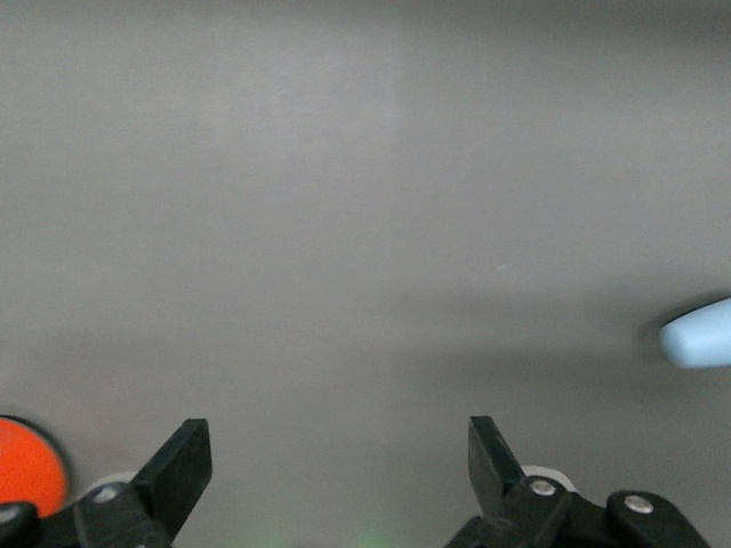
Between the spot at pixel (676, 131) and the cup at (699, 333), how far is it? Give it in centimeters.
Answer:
Roughly 23.2 centimeters
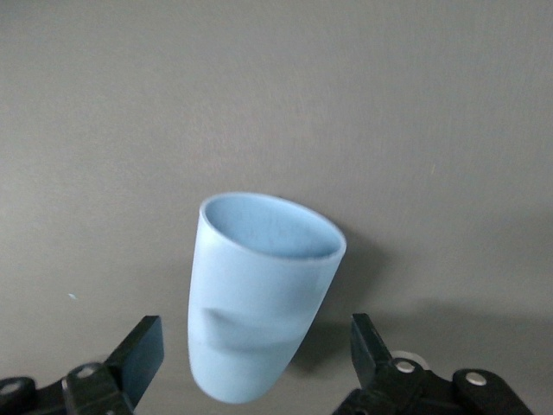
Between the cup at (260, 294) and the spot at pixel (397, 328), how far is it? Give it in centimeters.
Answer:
Roughly 9.3 centimeters
